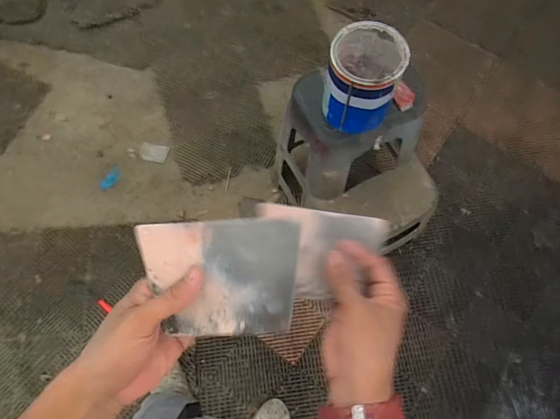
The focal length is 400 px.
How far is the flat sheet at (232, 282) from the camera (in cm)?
34.8
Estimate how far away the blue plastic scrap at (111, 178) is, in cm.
160.9
